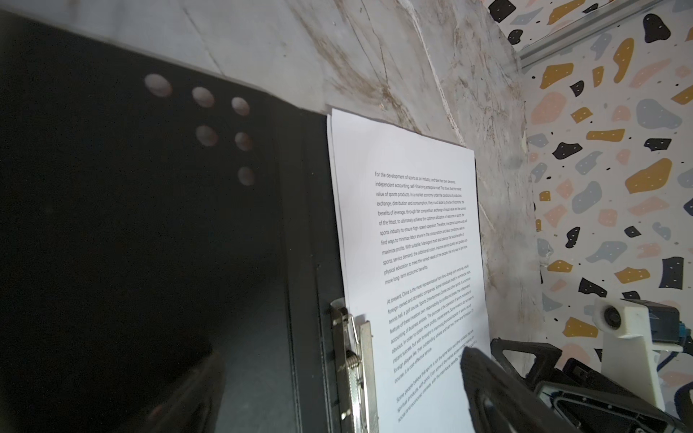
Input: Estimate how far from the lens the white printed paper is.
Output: 7.6 inches
